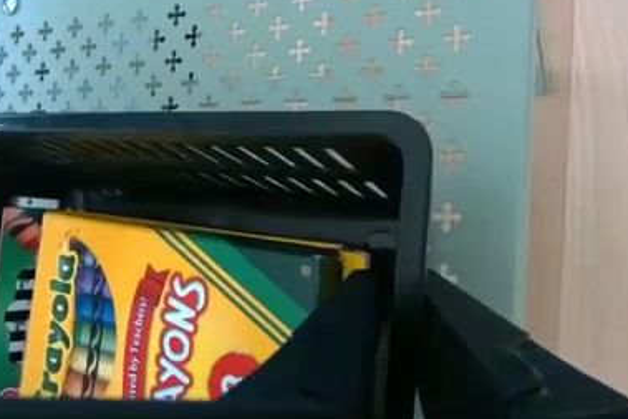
lateral correction for the black basket at (310, 176): Left.
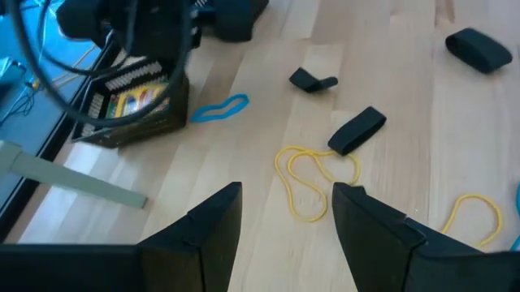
lateral correction for the black basket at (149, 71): Left.
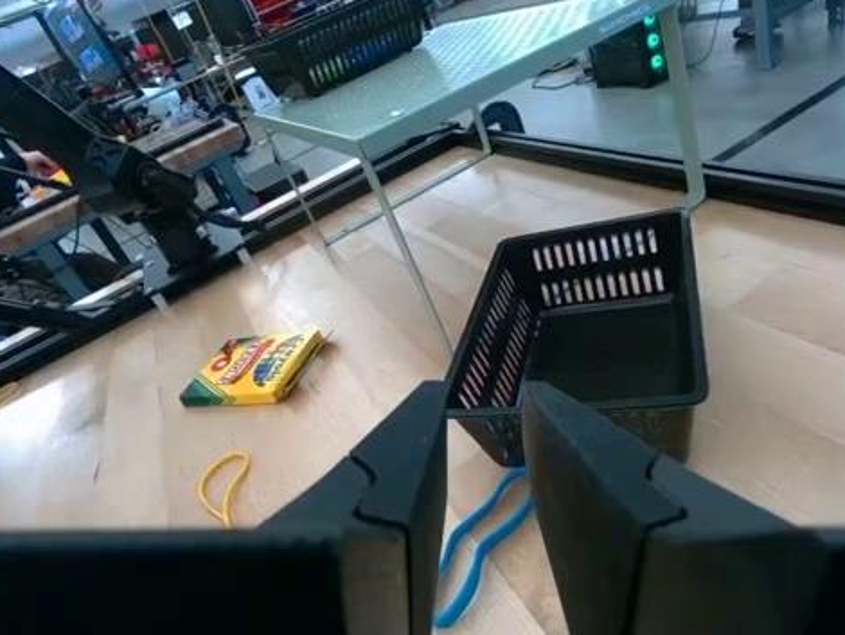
lateral correction for the black basket at (585, 322): Right.
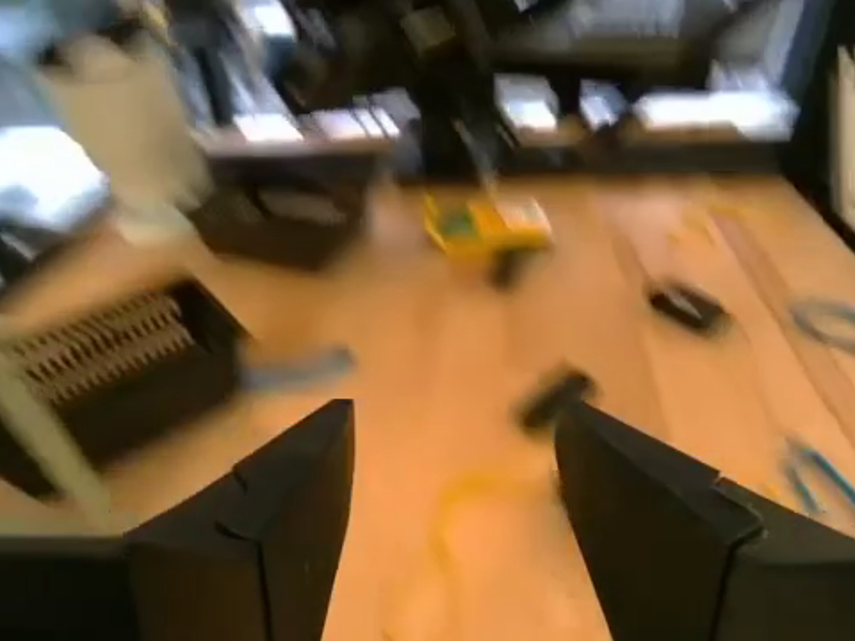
lateral correction for the black basket at (107, 364): Left.
